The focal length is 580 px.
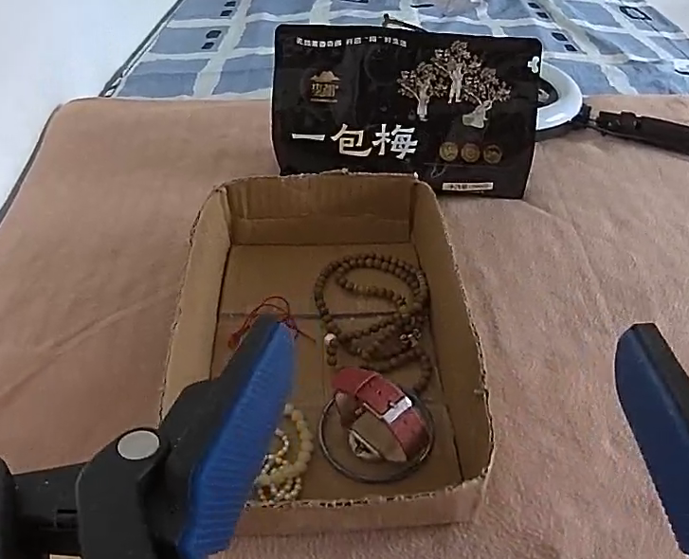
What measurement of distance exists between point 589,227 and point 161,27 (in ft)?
2.590

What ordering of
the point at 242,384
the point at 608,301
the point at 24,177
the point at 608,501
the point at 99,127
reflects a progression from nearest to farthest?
the point at 242,384
the point at 608,501
the point at 608,301
the point at 24,177
the point at 99,127

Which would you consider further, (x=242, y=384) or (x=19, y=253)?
(x=19, y=253)

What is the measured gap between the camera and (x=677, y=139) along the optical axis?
57.4 cm

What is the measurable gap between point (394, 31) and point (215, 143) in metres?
0.234

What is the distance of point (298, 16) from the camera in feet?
2.995

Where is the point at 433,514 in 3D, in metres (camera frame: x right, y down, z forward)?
(0.042, 0.125, 0.289)

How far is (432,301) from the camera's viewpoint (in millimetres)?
413

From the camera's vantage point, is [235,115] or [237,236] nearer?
[237,236]

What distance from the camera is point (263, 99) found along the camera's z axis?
0.661 m

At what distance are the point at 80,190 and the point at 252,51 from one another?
0.384 meters

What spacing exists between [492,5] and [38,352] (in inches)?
37.48

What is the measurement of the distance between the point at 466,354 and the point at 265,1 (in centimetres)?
87.0

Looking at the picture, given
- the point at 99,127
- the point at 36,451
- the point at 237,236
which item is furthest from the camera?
the point at 99,127

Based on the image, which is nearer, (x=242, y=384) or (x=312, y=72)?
(x=242, y=384)

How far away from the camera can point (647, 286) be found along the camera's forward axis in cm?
43.4

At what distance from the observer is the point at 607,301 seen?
1.401 ft

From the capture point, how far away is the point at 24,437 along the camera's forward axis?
348 millimetres

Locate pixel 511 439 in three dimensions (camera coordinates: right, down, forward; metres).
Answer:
(0.100, 0.103, 0.348)

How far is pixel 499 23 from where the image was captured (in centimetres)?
90.6

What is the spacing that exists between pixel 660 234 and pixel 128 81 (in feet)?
2.279

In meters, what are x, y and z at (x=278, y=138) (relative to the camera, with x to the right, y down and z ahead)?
(-0.061, -0.123, 0.507)

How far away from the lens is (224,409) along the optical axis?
101 millimetres
